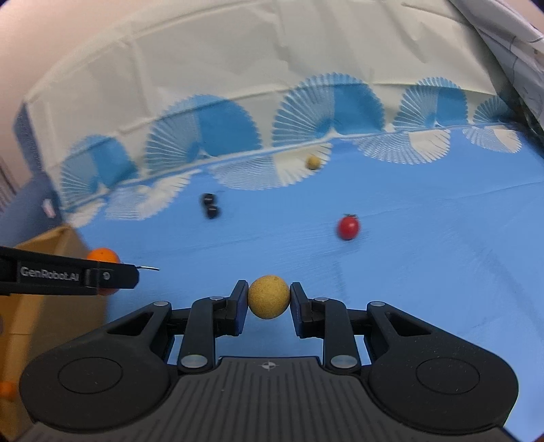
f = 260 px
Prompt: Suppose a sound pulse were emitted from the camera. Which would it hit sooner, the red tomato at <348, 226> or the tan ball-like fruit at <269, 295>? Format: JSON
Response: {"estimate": "the tan ball-like fruit"}

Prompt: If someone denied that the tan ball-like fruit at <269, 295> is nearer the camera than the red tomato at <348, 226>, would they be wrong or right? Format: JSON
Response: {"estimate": "wrong"}

